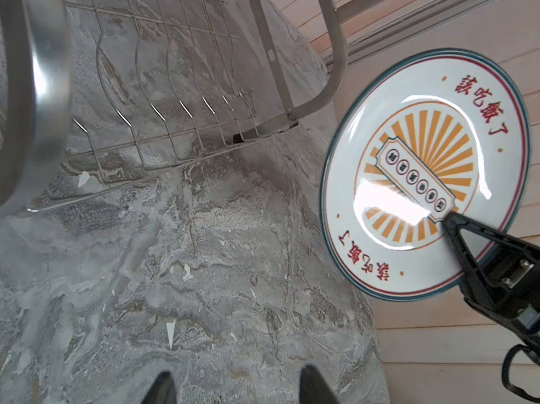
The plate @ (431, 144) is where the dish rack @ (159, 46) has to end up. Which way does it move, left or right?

right

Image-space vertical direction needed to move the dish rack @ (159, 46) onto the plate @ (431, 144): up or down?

down

